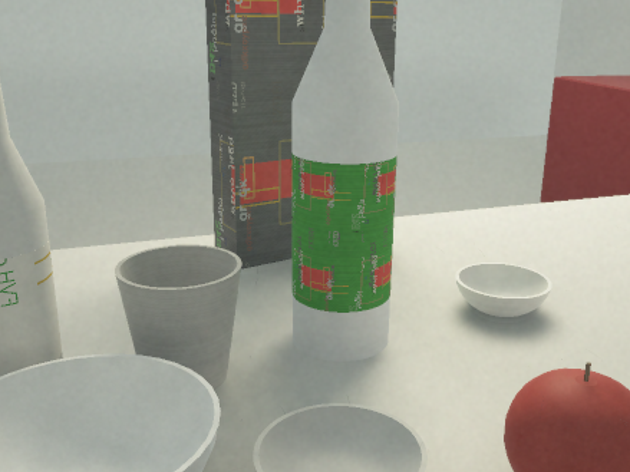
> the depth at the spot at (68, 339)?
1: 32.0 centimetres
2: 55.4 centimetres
2
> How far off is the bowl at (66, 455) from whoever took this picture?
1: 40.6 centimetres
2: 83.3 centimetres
1
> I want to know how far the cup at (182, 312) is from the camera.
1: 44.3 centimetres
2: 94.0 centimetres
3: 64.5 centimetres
1
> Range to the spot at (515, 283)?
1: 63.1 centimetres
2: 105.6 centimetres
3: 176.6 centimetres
1
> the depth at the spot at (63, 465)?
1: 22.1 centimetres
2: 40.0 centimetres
2
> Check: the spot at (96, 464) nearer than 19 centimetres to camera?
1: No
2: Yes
1
